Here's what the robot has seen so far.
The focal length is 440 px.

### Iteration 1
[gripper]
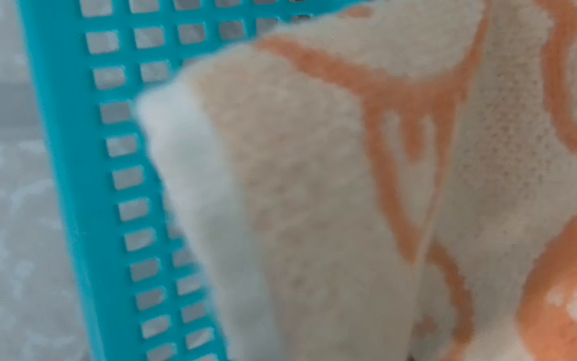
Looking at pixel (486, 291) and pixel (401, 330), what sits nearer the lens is pixel (401, 330).

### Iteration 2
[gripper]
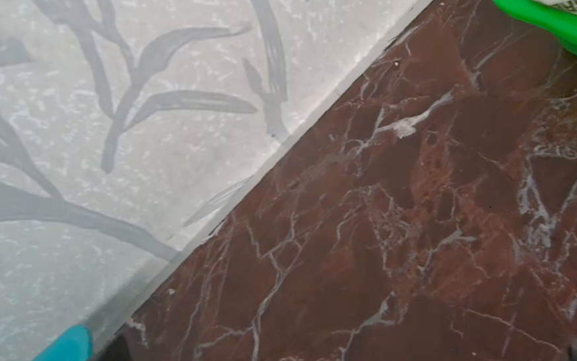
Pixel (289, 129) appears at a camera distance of 22.0 inches.
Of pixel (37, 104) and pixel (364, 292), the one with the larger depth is pixel (37, 104).

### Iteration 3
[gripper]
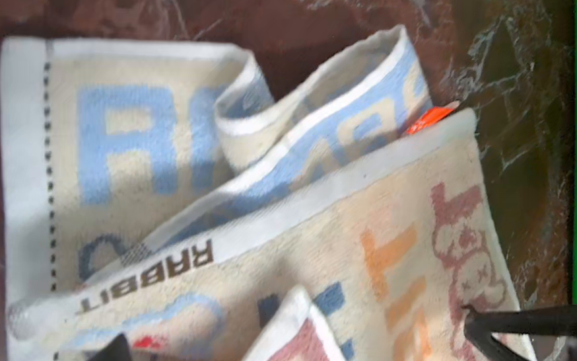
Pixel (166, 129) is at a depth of 7.5 inches.
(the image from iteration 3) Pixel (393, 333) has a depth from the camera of 9.4 inches.
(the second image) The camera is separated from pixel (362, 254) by 15.8 inches.
